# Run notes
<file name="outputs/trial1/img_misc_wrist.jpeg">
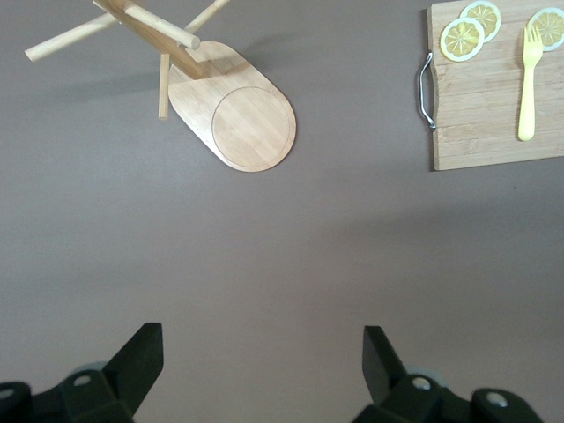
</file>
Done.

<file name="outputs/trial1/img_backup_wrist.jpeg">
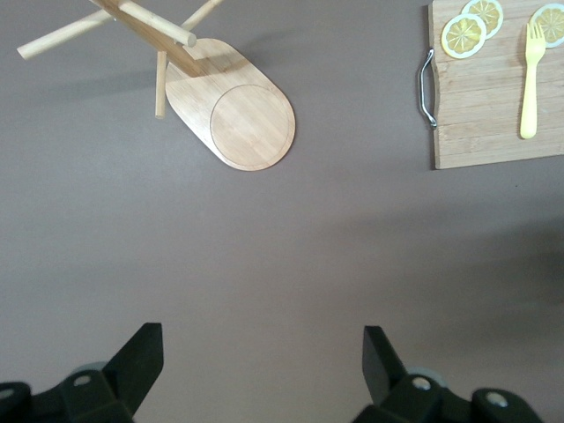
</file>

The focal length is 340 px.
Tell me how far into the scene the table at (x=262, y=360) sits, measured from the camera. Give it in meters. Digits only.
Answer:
0.592
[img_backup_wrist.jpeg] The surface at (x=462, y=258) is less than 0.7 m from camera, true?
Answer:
yep
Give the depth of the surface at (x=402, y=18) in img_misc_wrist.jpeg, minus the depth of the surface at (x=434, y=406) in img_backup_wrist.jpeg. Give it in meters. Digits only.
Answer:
0.406
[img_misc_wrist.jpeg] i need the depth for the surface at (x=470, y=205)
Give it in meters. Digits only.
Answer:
0.547
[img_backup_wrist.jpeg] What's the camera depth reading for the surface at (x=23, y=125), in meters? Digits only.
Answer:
0.527
